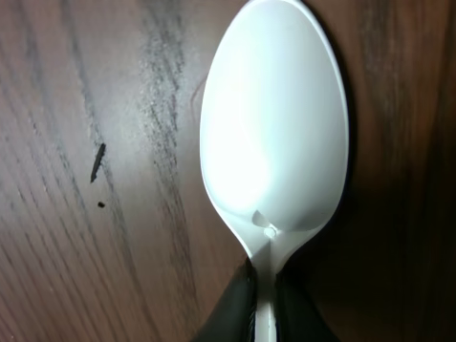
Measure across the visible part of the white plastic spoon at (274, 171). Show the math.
Physical size: about 3.6 cm
Edge pixels: (202, 171), (345, 171)
Size in the image = 345 - 202 = 143 px
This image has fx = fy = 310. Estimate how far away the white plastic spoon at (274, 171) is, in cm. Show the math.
Distance = focal length * physical size / size in the image = 310 * 3.6 / 143 = 7.8 cm
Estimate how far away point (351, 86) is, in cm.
7.1
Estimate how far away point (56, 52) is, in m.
0.08
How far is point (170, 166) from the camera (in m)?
0.09
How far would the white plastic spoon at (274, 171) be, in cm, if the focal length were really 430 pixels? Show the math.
Distance = focal length * physical size / size in the image = 430 * 3.6 / 143 = 10.8 cm
